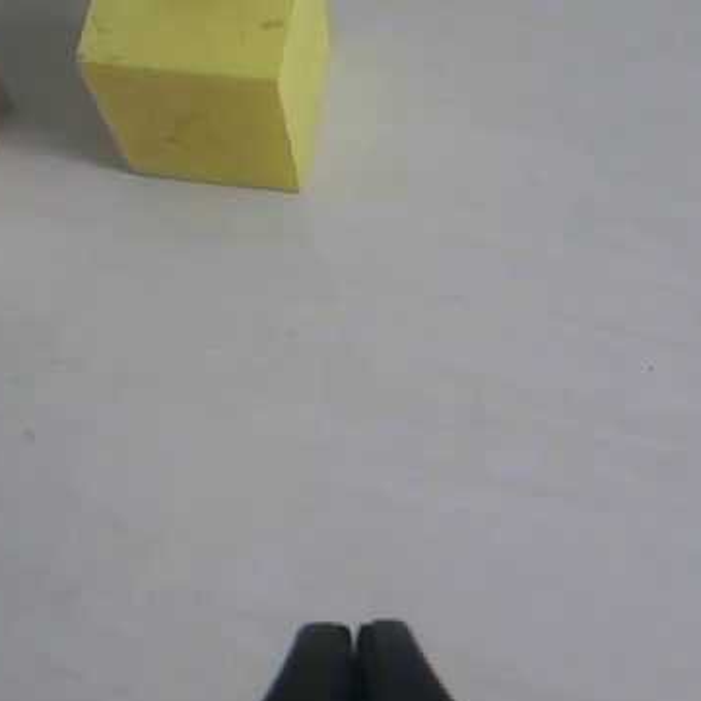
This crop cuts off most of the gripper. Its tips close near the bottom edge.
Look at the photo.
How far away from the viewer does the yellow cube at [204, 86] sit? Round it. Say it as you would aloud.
Twenty-eight centimetres
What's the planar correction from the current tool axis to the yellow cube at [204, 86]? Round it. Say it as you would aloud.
Left four centimetres / up seven centimetres
